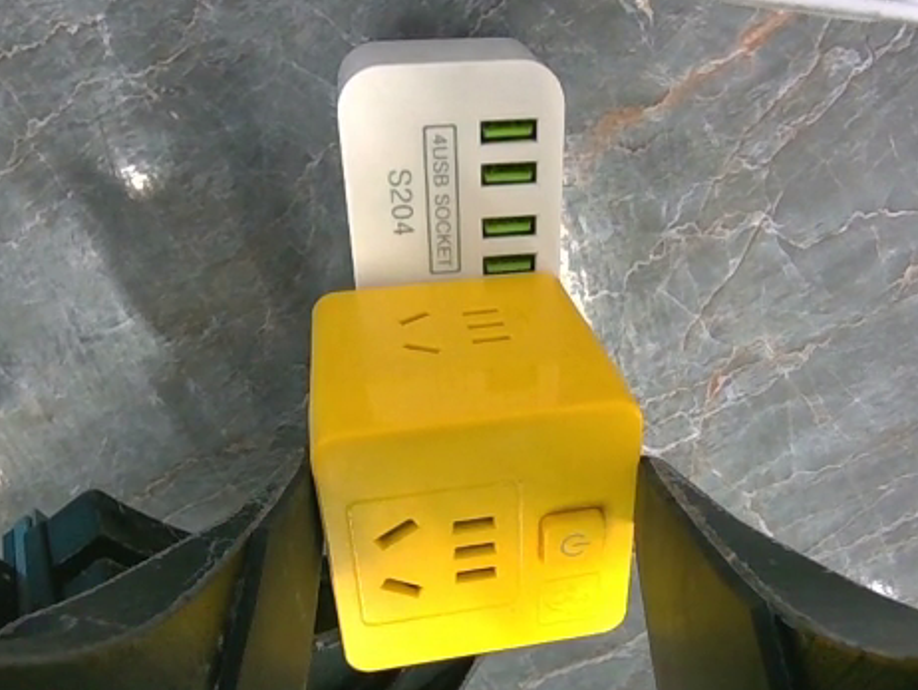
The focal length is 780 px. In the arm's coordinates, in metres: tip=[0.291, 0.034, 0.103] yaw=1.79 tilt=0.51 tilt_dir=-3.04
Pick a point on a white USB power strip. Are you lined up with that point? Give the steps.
White USB power strip: pixel (450, 124)
Where the gripper would land: (483, 472)
Gap right in the image ≈ -0.004 m
Gap up in the image ≈ 0.061 m
Image right, in the arm's axes = (cos(yaw), sin(yaw)) = (cos(1.79), sin(1.79)) = (-0.217, 0.976)
Image up, in the arm's axes = (-sin(yaw), cos(yaw)) = (-0.976, -0.217)
Move = gap right × image right + gap up × image up = -0.004 × (-0.217, 0.976) + 0.061 × (-0.976, -0.217) = (-0.059, -0.017) m
Target = tip + move = (0.291, 0.034) + (-0.059, -0.017) = (0.232, 0.017) m
Distance to move = √((-0.059)² + (-0.017)²) = 0.061 m
Lined up (within 0.02 m)? 0.061 ≥ 0.02, so no
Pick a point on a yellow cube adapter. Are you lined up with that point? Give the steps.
Yellow cube adapter: pixel (477, 422)
Where the gripper would land: (483, 472)
Gap right in the image ≈ -0.001 m
Gap up in the image ≈ 0.015 m
Image right, in the arm's axes = (cos(yaw), sin(yaw)) = (cos(1.79), sin(1.79)) = (-0.217, 0.976)
Image up, in the arm's axes = (-sin(yaw), cos(yaw)) = (-0.976, -0.217)
Move = gap right × image right + gap up × image up = -0.001 × (-0.217, 0.976) + 0.015 × (-0.976, -0.217) = (-0.014, -0.004) m
Target = tip + move = (0.291, 0.034) + (-0.014, -0.004) = (0.277, 0.030) m
Distance to move = √((-0.014)² + (-0.004)²) = 0.015 m
Lined up (within 0.02 m)? 0.015 < 0.02, so yes
